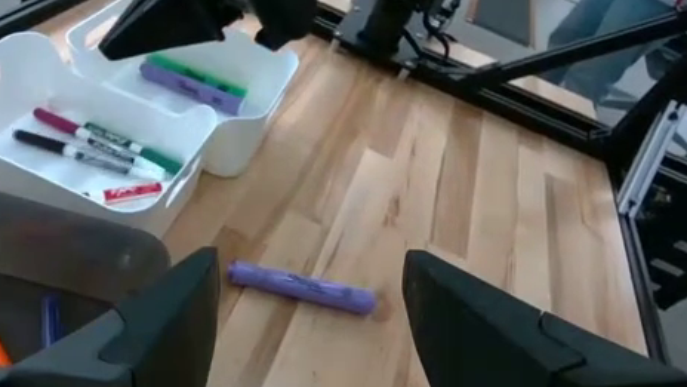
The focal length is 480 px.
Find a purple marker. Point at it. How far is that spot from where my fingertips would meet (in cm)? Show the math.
Where the fingertips would meet: at (321, 274), depth ≈ 11.0 cm
Purple marker: at (327, 292), depth ≈ 38.6 cm
Ahead = object depth - fingertip depth = 38.6 - 11.0 = 27.6 cm
Right of the fingertips ≈ 3.1 cm
Down from the fingertips ≈ 6.3 cm
Total distance = √(ahead² + right² + down²) = √(27.6² + 3.1² + 6.3²) = 28.5 cm
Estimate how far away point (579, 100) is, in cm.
76.3
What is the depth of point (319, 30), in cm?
71.7
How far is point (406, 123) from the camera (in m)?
0.61
